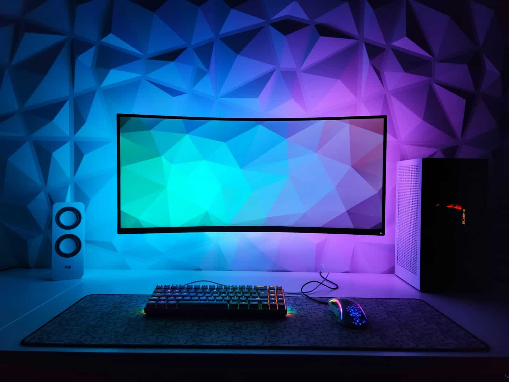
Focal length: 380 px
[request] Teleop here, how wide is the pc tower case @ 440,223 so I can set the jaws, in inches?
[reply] 9.5 inches
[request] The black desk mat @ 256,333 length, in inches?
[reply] 37.7 inches
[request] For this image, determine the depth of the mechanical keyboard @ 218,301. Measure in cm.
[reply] 87.5 centimeters
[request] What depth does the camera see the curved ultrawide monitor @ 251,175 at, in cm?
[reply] 114.2 centimeters
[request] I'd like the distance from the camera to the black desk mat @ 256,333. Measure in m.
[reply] 0.782 meters
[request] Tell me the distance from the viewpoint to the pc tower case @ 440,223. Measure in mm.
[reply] 1034 millimeters
